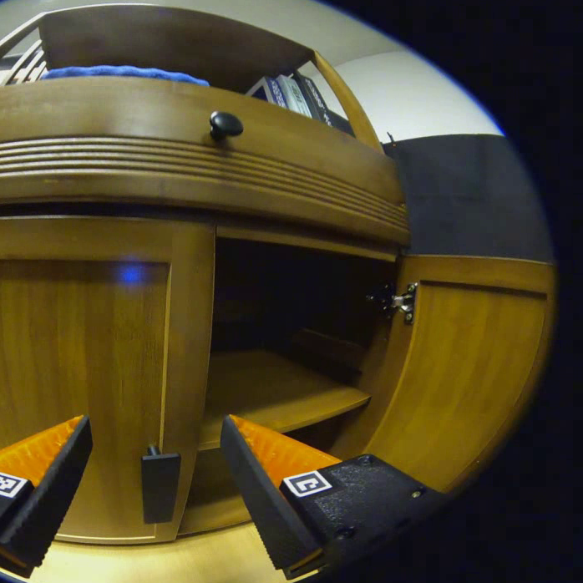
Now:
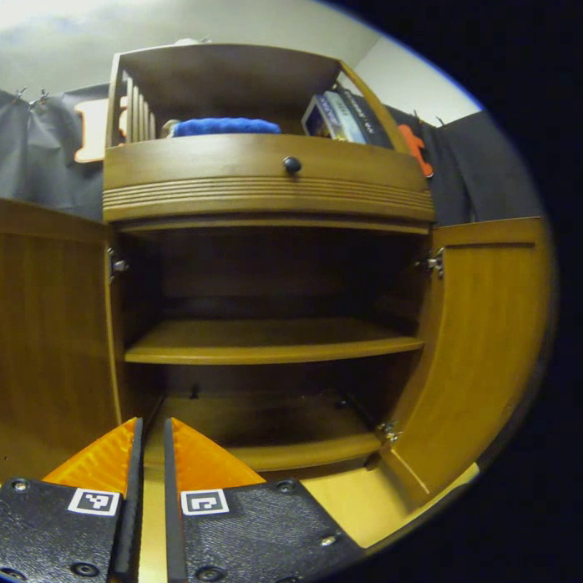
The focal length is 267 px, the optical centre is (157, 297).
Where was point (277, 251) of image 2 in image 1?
hidden
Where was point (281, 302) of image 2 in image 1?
hidden
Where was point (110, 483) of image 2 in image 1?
on the gripper
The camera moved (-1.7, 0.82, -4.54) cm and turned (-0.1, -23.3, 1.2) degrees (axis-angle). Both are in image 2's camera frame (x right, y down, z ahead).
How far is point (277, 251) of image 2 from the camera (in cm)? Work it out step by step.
Match in image 1: hidden, so can't triangulate
Depth by eye: about 56.7 cm
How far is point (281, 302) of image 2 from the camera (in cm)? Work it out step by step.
Match in image 1: hidden, so can't triangulate
Depth by eye: about 58.4 cm
